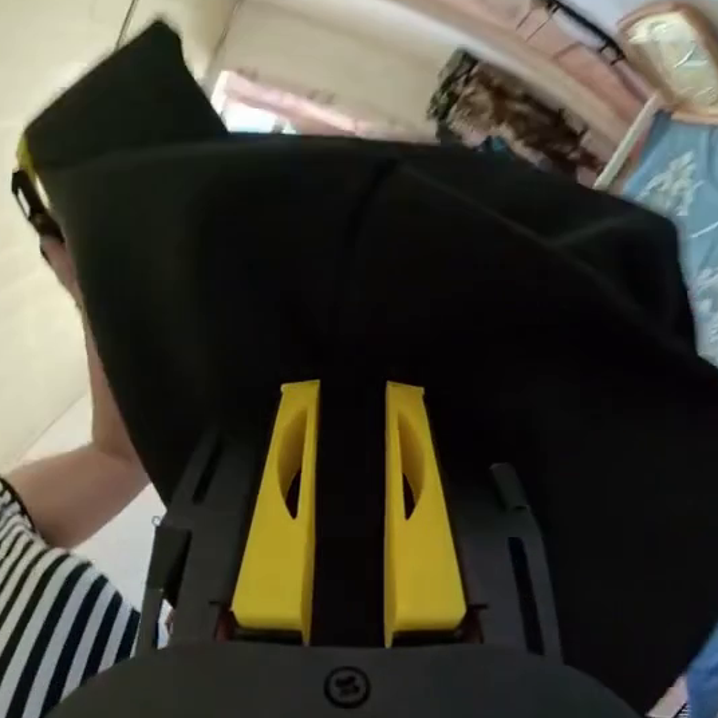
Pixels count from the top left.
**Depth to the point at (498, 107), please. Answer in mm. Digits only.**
1480

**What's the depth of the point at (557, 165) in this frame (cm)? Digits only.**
151.0

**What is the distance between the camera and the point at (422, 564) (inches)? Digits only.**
2.5

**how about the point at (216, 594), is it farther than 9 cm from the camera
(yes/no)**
no

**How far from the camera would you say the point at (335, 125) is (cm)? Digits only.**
218.2

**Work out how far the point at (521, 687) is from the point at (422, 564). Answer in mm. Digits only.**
30

